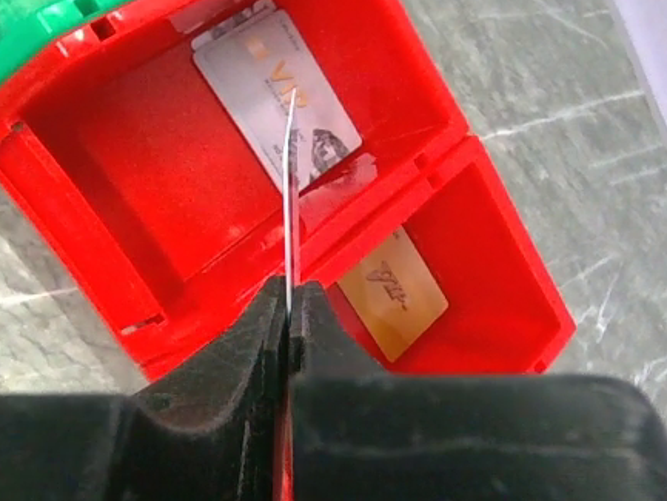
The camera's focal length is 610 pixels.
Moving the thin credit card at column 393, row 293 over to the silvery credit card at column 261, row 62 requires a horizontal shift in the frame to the left.
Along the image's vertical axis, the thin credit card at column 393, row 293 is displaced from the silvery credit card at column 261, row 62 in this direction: down.
